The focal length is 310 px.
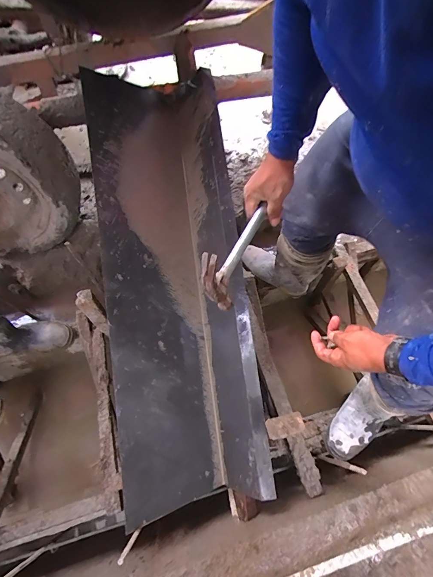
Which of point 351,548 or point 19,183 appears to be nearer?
point 351,548

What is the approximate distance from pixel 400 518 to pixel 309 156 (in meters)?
0.914

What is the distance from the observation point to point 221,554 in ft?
2.547

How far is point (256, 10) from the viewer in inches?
42.58

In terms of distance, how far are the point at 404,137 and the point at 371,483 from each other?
0.947 metres

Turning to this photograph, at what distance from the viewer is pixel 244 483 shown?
87.1 cm

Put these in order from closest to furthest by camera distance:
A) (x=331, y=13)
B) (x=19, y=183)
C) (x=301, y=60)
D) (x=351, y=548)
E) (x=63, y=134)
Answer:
(x=331, y=13) → (x=301, y=60) → (x=351, y=548) → (x=19, y=183) → (x=63, y=134)

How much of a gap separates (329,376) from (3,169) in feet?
4.939

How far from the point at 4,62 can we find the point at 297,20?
0.808 m

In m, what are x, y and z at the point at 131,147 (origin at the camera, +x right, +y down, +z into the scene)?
(-0.248, -0.409, 0.907)

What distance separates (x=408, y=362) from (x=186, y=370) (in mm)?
619

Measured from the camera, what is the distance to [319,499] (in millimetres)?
875

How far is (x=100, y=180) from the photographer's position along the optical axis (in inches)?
32.77

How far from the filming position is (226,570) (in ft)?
2.471

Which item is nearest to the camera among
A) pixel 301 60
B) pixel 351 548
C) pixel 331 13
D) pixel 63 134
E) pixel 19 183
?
pixel 331 13

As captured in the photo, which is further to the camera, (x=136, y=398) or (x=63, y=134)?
(x=63, y=134)

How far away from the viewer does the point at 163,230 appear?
970 mm

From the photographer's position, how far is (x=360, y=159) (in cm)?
37.2

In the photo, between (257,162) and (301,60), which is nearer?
(301,60)

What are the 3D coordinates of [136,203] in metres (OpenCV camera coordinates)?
(-0.234, -0.248, 0.914)

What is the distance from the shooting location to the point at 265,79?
110.2 cm

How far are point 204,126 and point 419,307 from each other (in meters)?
0.747

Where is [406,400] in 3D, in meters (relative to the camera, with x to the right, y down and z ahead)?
(0.366, 0.215, 0.602)
